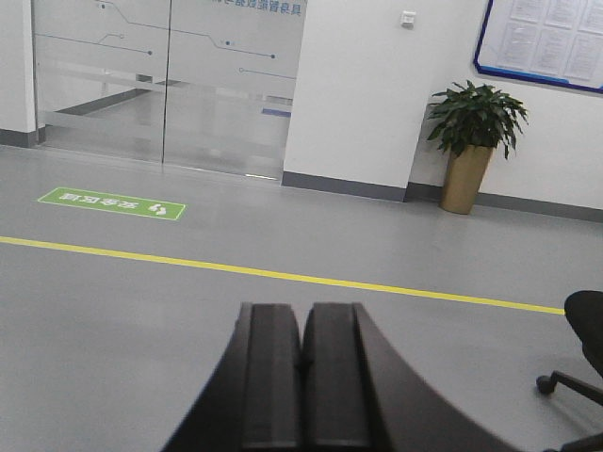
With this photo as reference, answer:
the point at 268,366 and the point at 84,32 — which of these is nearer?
the point at 268,366

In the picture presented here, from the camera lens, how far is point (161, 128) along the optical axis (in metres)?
3.343

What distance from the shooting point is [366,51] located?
317.6 centimetres

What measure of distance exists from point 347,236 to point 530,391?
1253mm

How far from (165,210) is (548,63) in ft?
9.499

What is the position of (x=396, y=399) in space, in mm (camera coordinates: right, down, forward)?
(16, 32, 79)

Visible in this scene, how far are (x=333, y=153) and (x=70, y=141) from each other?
6.235 ft

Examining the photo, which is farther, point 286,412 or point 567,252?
point 567,252

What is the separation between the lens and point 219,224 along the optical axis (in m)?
2.539

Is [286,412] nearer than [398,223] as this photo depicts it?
Yes

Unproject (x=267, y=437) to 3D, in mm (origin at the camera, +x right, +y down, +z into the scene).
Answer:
(-6, 39, 81)

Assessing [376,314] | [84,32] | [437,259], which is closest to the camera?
[376,314]

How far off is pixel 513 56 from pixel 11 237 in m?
3.352

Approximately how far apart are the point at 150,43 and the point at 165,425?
266.5 cm

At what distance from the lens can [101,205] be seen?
100.45 inches

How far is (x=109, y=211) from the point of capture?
2499 mm

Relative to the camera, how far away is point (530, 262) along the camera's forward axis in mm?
2667

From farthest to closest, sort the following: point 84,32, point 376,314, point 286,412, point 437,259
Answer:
1. point 84,32
2. point 437,259
3. point 376,314
4. point 286,412

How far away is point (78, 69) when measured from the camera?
3.225m

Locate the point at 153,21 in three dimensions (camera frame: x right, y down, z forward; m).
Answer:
(-1.001, -1.268, 3.121)

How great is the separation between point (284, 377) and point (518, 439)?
1.561m

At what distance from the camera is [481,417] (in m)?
1.449

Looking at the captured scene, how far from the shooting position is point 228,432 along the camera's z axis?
0.081m
